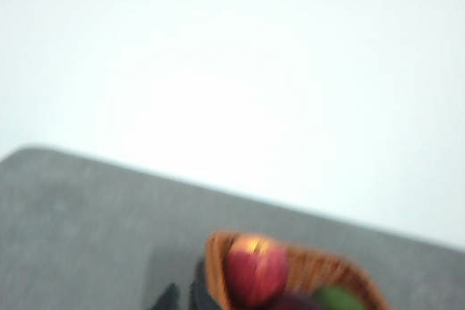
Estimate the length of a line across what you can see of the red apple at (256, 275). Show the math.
True size ≈ 7.6 cm
Opposite edges: (256, 236), (256, 305)
Apparent size = 305 − 236 = 69 px
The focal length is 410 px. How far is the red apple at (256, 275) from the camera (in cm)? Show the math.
Distance = focal length × true size / apparent size = 410 × 7.6 / 69 = 45.2 cm
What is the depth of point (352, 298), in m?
0.424
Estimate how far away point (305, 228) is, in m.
0.727
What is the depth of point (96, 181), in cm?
69.4
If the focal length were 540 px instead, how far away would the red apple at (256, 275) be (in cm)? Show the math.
Distance = focal length × true size / apparent size = 540 × 7.6 / 69 = 59.5 cm
